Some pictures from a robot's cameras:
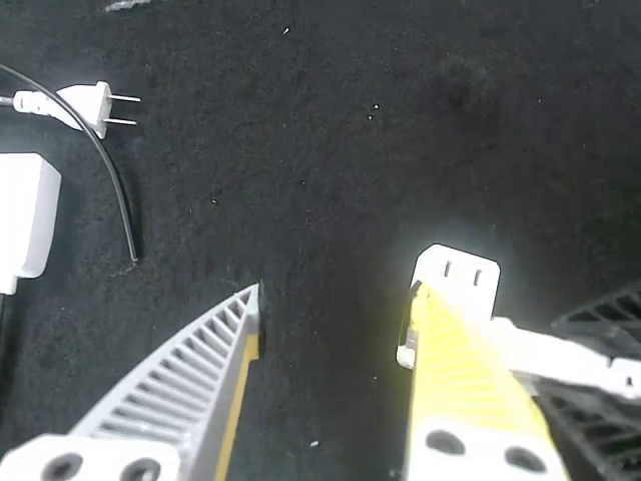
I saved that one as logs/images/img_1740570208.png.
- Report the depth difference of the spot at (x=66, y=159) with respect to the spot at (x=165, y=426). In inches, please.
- ~5.4 inches
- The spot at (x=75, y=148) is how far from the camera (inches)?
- ~8.6 inches
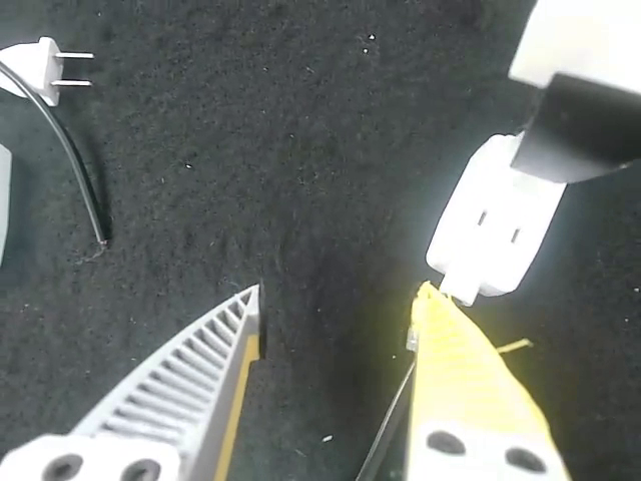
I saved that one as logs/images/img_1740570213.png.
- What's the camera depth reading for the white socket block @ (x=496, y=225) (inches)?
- ~5.8 inches
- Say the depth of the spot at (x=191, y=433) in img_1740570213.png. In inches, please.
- ~3.1 inches
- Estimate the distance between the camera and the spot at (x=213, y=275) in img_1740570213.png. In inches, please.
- ~6.7 inches
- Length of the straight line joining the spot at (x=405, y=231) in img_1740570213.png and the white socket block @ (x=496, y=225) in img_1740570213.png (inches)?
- ~1.4 inches
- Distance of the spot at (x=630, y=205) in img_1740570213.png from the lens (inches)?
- ~6.8 inches
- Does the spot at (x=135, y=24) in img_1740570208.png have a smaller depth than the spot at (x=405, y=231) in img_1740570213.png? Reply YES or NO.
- NO
